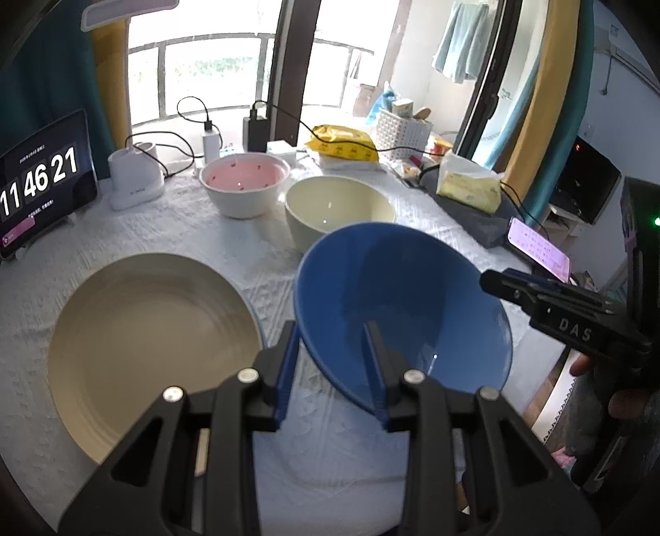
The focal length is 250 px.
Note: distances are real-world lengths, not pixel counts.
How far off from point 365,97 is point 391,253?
2206 millimetres

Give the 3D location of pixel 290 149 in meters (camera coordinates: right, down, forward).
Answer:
(-0.070, -0.220, 0.439)

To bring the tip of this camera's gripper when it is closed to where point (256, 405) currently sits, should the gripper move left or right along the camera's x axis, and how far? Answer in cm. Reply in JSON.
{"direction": "left", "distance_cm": 2.2}

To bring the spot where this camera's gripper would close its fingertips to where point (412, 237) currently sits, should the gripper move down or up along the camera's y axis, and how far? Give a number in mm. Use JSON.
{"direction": "up", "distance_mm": 59}

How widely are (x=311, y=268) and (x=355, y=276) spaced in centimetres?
5.0

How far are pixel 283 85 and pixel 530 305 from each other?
58.6cm

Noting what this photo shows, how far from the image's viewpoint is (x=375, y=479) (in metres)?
0.14

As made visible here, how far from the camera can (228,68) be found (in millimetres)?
1305

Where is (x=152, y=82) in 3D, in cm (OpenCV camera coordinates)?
(-120.1, -126.6, 106.4)

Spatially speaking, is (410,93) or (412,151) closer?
(412,151)

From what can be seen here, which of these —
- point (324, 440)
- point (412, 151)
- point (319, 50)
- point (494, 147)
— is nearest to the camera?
point (324, 440)

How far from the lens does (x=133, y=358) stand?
158mm

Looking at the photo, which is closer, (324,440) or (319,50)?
(324,440)

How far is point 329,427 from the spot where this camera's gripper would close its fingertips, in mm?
98

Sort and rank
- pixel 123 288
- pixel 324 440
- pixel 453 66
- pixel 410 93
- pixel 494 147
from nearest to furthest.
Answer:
1. pixel 324 440
2. pixel 123 288
3. pixel 494 147
4. pixel 453 66
5. pixel 410 93

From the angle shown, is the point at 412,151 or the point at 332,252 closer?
the point at 332,252

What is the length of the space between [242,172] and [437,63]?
1.88 metres

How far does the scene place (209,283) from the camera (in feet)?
0.67

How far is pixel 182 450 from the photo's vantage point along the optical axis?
4.8 cm

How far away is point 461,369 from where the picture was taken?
15.3 cm

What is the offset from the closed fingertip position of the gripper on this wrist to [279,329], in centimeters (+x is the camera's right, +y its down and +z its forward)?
(-4.3, 2.2, 9.1)

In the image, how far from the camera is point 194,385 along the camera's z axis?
6.35 inches

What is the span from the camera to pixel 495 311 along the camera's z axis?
163mm

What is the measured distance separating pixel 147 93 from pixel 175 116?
316 millimetres

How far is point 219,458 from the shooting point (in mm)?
43

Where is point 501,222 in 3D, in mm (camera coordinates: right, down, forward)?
(317, -80, 377)

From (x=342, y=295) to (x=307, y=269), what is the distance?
0.04 meters
